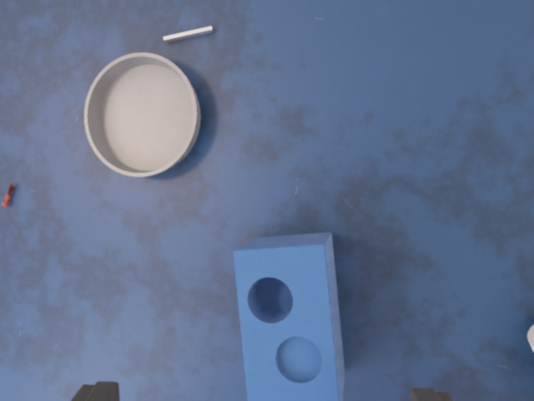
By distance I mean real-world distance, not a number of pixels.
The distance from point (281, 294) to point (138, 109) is 0.152m.
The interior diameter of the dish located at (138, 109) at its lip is 0.073m.
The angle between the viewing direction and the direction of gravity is 12 degrees.
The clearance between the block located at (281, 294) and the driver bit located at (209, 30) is 0.132m.
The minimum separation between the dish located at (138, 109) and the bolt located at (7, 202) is 0.075m.
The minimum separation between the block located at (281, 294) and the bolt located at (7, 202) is 0.181m.
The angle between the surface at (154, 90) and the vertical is 90 degrees.
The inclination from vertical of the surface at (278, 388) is 90 degrees.
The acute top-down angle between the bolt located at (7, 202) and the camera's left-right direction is 66 degrees.
